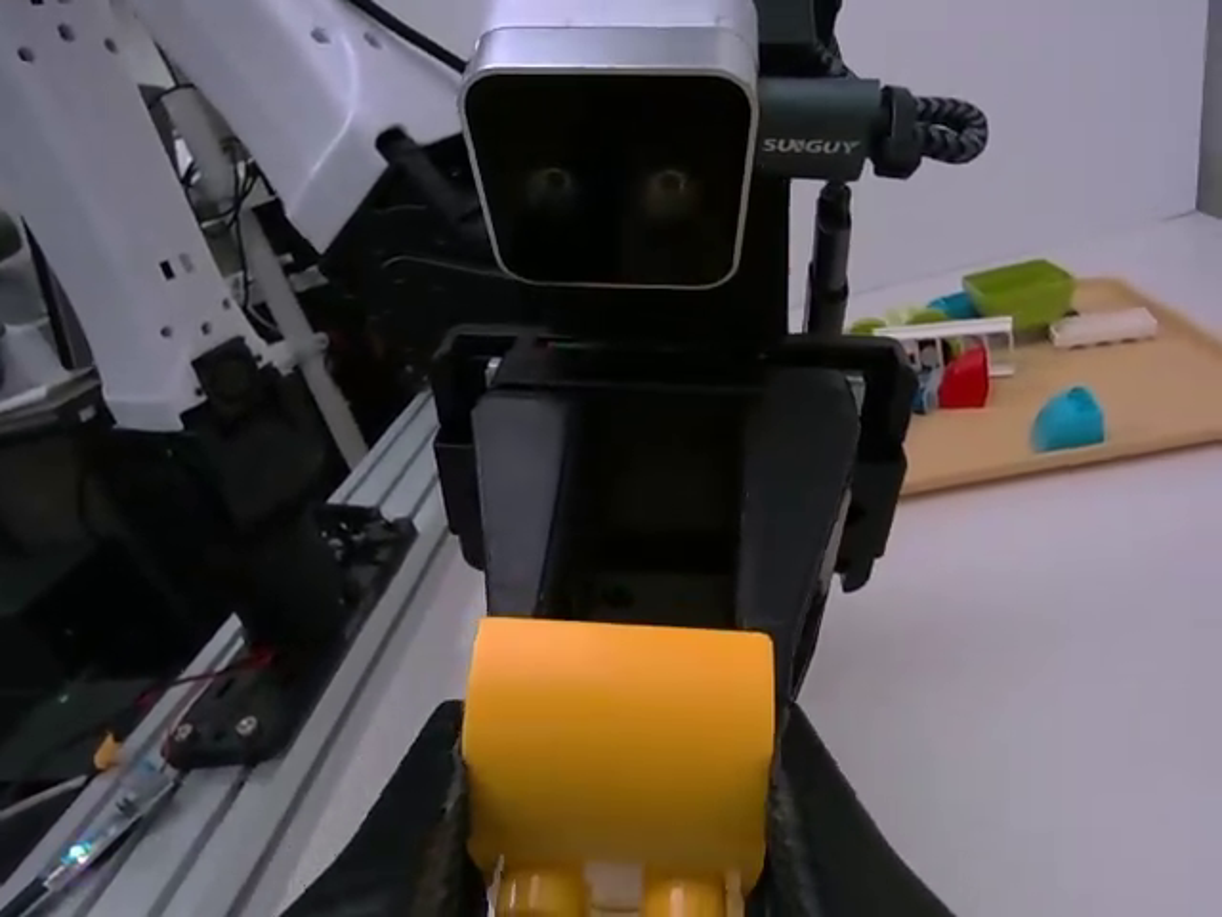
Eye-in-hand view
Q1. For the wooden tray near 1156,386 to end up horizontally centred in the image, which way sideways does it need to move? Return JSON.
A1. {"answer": "left"}

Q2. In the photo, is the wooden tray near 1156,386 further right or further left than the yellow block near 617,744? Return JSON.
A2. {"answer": "right"}

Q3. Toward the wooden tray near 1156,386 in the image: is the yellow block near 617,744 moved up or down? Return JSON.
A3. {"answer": "up"}

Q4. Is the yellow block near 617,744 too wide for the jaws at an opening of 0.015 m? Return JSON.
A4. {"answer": true}

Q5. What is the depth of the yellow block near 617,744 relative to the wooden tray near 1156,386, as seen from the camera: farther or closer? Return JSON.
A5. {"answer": "closer"}

